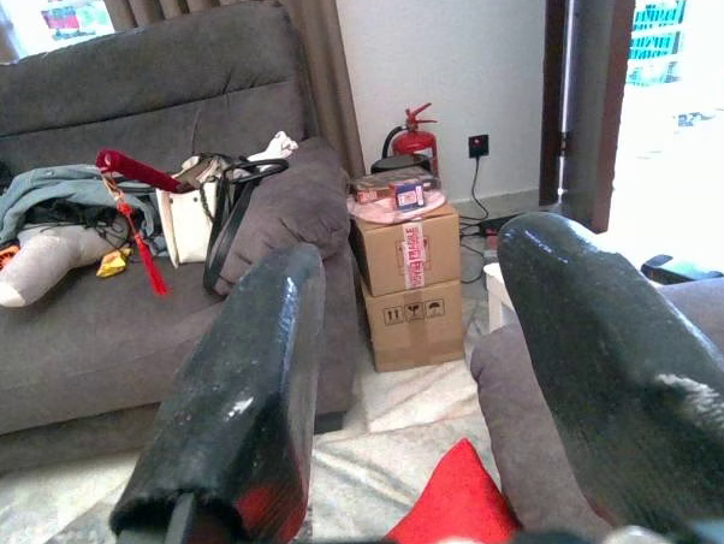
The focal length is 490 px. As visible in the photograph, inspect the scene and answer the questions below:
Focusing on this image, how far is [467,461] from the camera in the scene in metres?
0.527

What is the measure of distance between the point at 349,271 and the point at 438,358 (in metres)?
0.448

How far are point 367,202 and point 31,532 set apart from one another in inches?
40.13

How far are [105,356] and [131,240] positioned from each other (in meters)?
0.296

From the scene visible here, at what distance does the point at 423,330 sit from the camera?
4.000ft

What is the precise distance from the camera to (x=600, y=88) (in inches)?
38.90

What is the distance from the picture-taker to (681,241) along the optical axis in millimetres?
1106

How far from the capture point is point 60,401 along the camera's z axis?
0.956 meters

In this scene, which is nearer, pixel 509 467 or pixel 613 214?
pixel 509 467

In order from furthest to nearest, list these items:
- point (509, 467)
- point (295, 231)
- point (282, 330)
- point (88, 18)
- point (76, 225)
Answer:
point (88, 18) > point (76, 225) > point (295, 231) > point (509, 467) > point (282, 330)

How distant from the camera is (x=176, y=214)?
99.8 cm

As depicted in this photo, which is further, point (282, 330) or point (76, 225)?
point (76, 225)

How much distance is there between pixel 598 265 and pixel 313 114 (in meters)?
1.381

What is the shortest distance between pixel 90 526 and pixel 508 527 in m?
0.938

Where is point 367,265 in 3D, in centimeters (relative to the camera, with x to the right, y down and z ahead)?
(1.2, -1.5, 113.3)

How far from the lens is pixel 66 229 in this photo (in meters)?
0.996

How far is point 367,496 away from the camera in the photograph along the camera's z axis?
0.977 m

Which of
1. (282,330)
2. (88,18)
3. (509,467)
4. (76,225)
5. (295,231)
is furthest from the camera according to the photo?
(88,18)

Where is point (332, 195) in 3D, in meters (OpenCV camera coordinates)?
(-0.058, -0.148, 0.941)

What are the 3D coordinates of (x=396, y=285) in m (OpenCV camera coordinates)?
(0.081, 0.033, 1.159)

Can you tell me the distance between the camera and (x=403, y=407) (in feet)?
3.817

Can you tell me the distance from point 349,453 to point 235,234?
21.46 inches

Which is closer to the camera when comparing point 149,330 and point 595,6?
point 149,330
